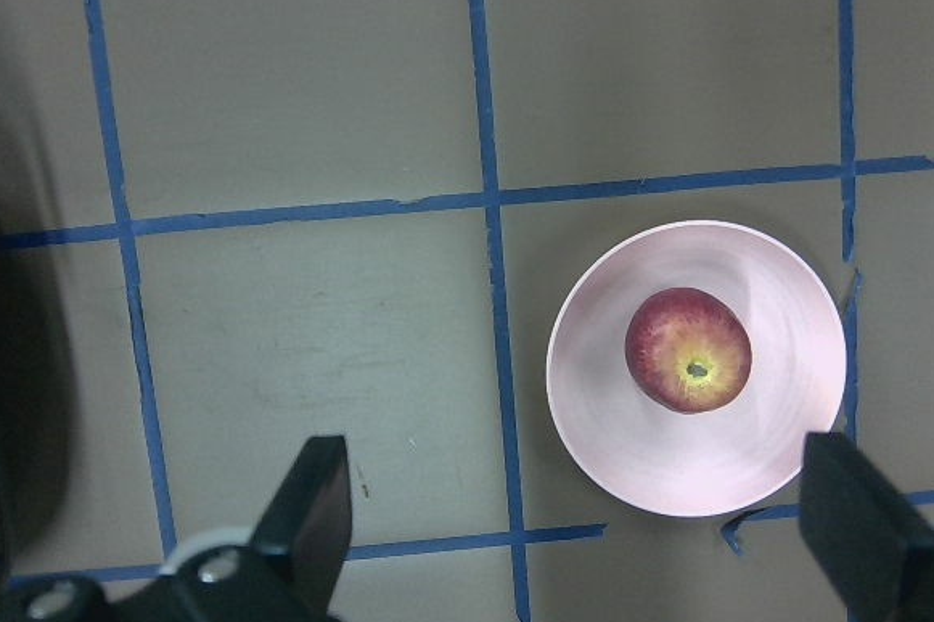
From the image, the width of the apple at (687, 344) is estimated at 7 cm.
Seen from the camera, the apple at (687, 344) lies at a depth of 43 cm.
